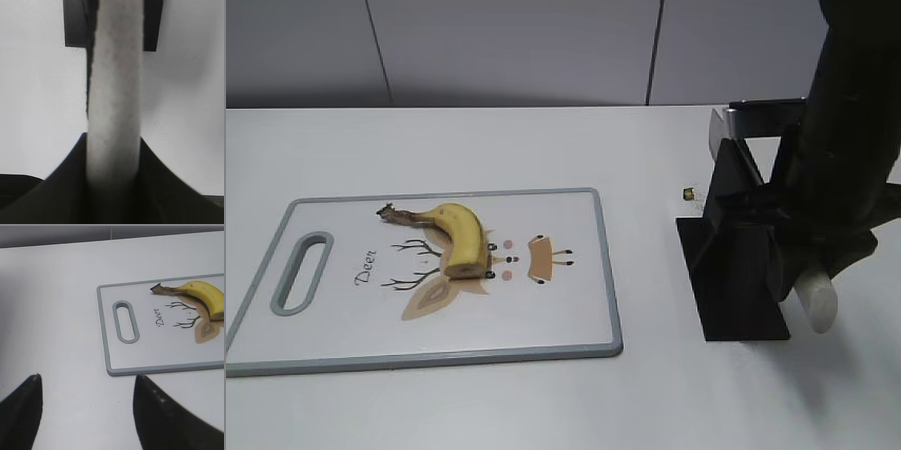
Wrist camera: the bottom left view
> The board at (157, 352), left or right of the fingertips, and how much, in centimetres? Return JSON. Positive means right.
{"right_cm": 12.3}
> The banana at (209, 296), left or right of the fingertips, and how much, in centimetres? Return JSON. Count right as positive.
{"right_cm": 23.1}
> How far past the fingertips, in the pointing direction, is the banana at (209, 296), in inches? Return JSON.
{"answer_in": 13.0}
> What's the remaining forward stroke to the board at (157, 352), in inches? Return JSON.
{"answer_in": 10.0}
